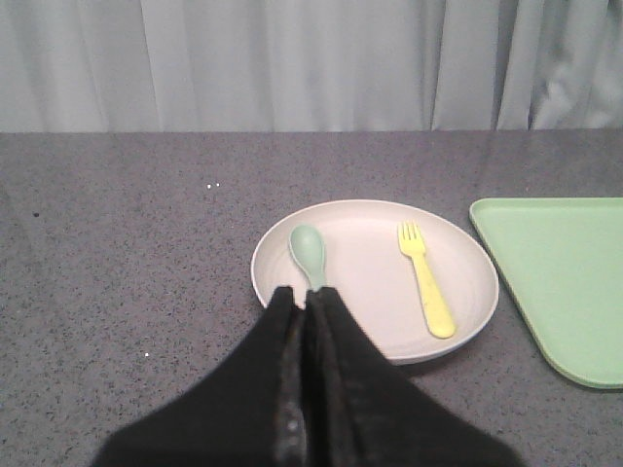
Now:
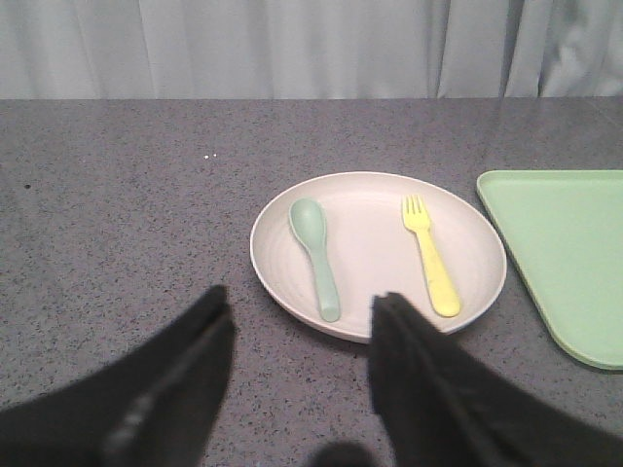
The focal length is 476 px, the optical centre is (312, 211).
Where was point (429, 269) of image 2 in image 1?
[425, 293]
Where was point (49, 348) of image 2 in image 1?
[55, 369]
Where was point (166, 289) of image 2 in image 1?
[170, 312]
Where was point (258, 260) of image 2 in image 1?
[259, 284]
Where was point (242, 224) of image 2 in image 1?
[244, 250]
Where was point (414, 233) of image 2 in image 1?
[410, 257]
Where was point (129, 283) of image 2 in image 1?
[134, 307]
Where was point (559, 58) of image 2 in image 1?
[547, 93]
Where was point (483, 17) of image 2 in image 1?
[473, 54]
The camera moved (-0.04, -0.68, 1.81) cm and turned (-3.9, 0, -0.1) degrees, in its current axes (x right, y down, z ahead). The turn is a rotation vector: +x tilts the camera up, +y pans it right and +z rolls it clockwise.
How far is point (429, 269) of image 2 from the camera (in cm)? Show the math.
In image 1: (425, 293)
Lens distortion: small
Corrected for the turn = (425, 293) rotated by (3.9, 0, 0.1) degrees = (424, 260)
Parallax in y = 260 - 269 = -9 px, too small to triangulate
Estimated depth: about 42.0 cm
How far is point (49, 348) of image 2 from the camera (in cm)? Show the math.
In image 1: (55, 369)
Lens distortion: small
Corrected for the turn = (55, 369) rotated by (3.9, 0, 0.1) degrees = (60, 333)
Parallax in y = 333 - 348 = -15 px
Pixels from centre = 333 - 211 = 122 px
Depth = (focal length * move down - pixels from centre * move ahead) / parallax = (476 * (-0.68) - 122 * 1.81) / (-15) = (-323.68 - 220.82) / (-15) = -544.5 / (-15) = 36.3 cm
